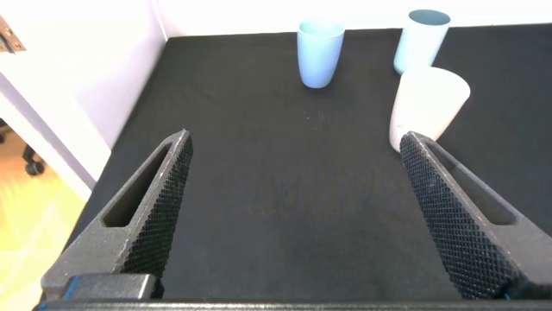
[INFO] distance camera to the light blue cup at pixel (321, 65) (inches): 18.4
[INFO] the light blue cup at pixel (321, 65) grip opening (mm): 68
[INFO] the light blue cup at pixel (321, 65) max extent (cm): 11.3
